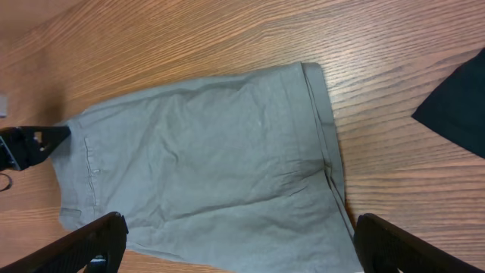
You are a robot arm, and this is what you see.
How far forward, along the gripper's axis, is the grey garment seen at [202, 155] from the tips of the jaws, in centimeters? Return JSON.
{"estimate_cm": 25.4}
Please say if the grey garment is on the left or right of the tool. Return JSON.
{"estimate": "left"}
